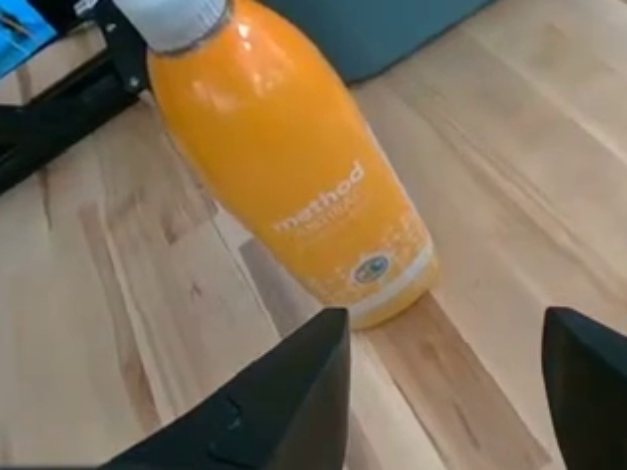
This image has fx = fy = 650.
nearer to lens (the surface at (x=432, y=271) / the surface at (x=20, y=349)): surface at (x=432, y=271)
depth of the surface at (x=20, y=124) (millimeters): 580
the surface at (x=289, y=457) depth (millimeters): 68
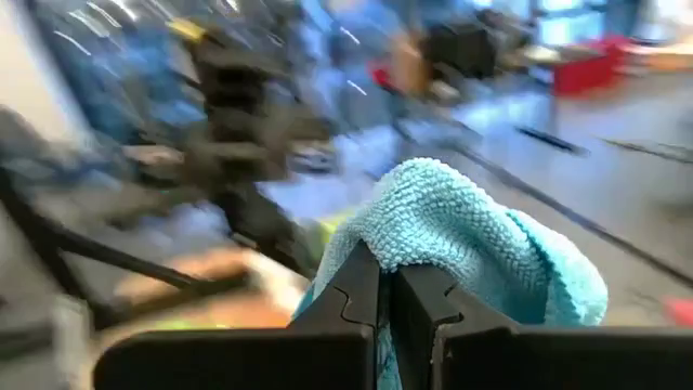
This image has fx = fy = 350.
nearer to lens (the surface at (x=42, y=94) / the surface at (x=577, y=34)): surface at (x=42, y=94)
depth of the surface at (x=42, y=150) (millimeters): 2861
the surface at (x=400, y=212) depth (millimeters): 93
